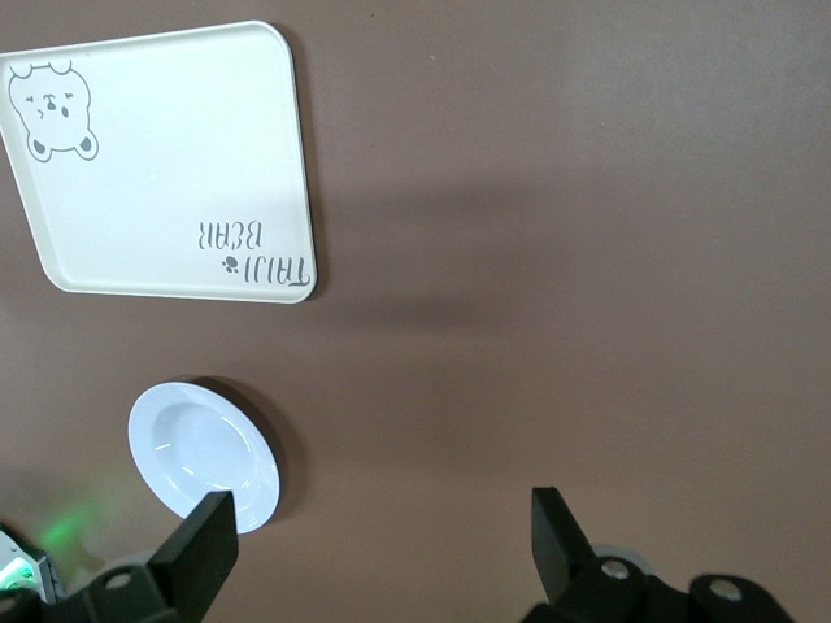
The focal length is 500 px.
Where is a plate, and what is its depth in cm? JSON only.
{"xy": [195, 447], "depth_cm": 64.3}
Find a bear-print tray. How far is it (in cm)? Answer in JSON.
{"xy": [153, 146], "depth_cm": 52.6}
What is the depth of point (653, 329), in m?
0.438
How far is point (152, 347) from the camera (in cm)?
62.5
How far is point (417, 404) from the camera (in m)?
0.536
